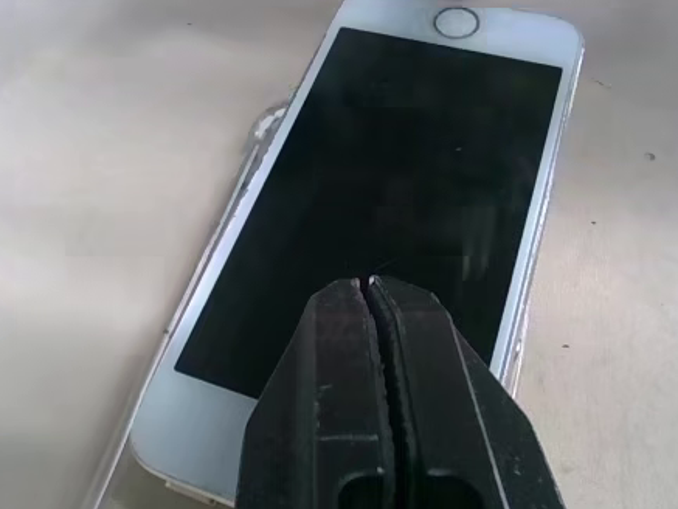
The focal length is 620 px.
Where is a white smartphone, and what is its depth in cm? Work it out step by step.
Location: (404, 168)
Endpoints: (242, 195), (520, 321)
Size in the image = sqrt((520 - 242)**2 + (321 - 195)**2) = 305 px
Physical size ~ 5.7 cm
Distance = focal length * physical size / size in the image = 620 * 5.7 / 305 = 11.6 cm
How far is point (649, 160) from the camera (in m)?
0.146
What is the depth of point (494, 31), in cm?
13.9
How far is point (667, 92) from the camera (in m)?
0.159
